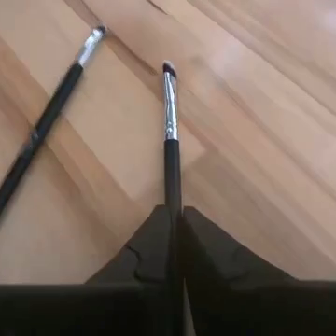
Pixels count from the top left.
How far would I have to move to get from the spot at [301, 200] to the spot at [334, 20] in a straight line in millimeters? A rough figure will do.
95
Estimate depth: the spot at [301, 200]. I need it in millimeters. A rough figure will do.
99
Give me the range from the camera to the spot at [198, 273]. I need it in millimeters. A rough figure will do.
77
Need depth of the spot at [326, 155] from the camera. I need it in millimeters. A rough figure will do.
108
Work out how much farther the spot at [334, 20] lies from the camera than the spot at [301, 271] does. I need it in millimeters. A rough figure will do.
53
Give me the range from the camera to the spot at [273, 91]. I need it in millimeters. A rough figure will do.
118
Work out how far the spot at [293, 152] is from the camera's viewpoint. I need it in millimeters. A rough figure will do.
107
